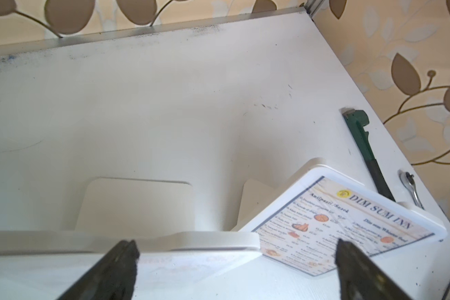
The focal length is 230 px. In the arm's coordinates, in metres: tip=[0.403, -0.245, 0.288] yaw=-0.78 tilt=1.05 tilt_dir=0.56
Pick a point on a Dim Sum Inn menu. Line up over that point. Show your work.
Dim Sum Inn menu: pixel (327, 215)
Where the gripper would land: (200, 258)
Error right in the image ≈ 0.152 m
Error up in the image ≈ 0.041 m
Image right, in the arm's axes = (cos(yaw), sin(yaw)) = (cos(-0.78), sin(-0.78)) = (0.711, -0.703)
Image up, in the arm's axes = (-sin(yaw), cos(yaw)) = (0.703, 0.711)
Move = error right × image right + error up × image up = 0.152 × (0.711, -0.703) + 0.041 × (0.703, 0.711) = (0.137, -0.078) m
New position = tip + move = (0.403, -0.245) + (0.137, -0.078) = (0.540, -0.323) m
Length of the move = √(0.137² + (-0.078)²) = 0.158 m
Lined up before the move (within 0.02 m)? 0.158 ≥ 0.02, so no
